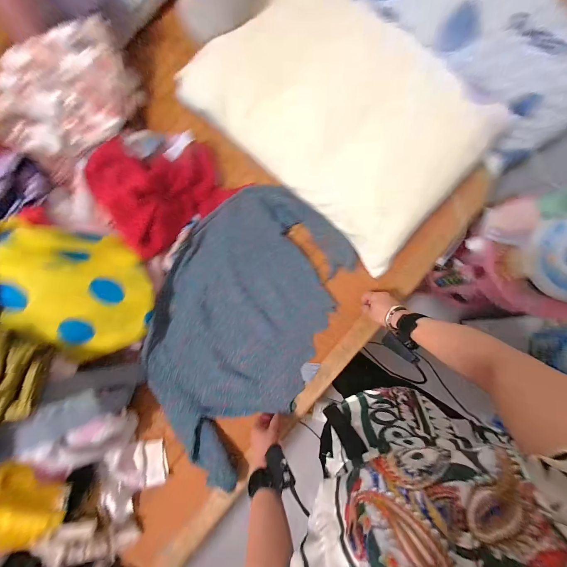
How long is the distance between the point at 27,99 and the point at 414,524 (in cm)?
97.8

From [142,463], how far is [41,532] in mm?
185

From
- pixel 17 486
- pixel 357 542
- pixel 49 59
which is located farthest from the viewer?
pixel 49 59

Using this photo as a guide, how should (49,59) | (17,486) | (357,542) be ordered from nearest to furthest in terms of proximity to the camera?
(357,542) < (17,486) < (49,59)

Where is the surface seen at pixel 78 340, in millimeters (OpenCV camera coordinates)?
(-429, 120, 499)

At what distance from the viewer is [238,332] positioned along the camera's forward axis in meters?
0.619

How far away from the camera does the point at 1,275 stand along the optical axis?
43.7cm

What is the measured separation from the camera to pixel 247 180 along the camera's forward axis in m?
0.645

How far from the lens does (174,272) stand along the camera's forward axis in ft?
2.013

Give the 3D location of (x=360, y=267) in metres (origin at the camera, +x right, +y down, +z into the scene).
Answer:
(0.195, -0.042, 0.606)

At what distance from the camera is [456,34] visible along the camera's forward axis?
0.509 metres

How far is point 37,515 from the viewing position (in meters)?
0.467

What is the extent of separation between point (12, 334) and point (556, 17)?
1.097 meters

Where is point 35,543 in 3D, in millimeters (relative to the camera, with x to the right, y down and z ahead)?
(-491, 513, 472)

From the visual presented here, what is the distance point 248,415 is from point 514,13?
985mm

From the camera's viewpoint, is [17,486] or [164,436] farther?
[164,436]

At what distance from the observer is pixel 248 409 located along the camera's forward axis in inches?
23.66

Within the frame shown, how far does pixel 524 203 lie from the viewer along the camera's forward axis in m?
0.606

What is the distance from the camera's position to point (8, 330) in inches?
16.79

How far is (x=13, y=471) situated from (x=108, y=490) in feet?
0.672

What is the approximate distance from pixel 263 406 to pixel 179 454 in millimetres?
238

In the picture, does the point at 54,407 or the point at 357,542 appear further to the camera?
the point at 54,407

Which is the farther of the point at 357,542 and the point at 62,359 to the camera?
the point at 62,359
